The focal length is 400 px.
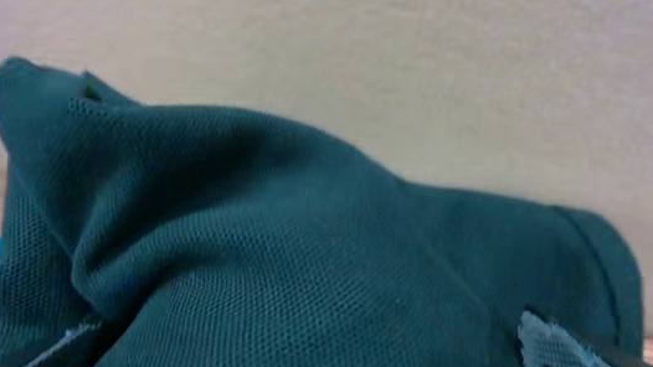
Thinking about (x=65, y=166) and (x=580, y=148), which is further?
(x=580, y=148)

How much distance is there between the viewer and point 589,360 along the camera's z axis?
2.80 inches

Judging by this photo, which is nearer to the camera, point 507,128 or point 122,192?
point 122,192

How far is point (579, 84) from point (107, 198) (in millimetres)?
168

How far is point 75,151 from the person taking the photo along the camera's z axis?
0.086m

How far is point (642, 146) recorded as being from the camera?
16.5 cm

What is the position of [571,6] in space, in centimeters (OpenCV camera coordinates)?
(8.7, -6.2, 14.1)

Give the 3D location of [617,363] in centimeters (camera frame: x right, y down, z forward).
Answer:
(4.8, 3.0, 6.6)

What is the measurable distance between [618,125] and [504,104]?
4.5 centimetres

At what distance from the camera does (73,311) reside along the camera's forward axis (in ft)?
0.302

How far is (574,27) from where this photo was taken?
145 millimetres

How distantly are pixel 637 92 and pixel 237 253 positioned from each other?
0.161 meters

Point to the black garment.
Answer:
(302, 232)

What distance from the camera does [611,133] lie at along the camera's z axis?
6.48 inches

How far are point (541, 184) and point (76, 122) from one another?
0.187 metres

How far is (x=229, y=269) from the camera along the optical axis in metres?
0.083

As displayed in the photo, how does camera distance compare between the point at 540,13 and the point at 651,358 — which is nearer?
the point at 540,13

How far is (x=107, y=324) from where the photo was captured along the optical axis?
3.42 inches
